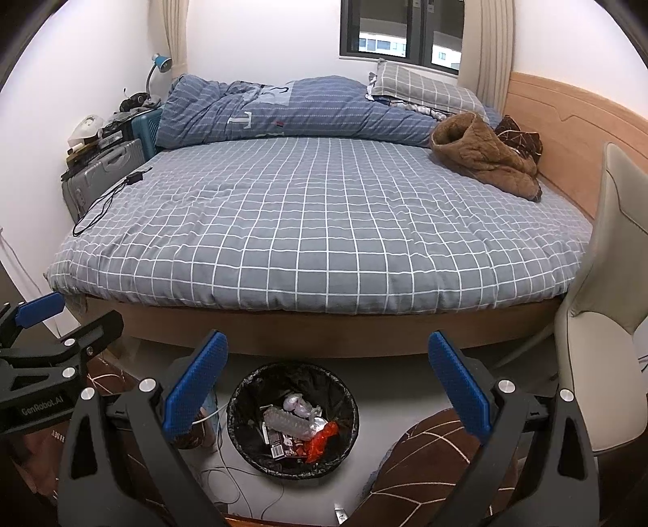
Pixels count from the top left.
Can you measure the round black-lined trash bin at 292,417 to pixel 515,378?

84.1 cm

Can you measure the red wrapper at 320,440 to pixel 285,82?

168.9 cm

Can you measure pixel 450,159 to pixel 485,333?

65.6 cm

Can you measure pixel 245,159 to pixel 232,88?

66.2 cm

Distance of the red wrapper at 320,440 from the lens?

52.5 cm

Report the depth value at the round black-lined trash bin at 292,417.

53.5 cm

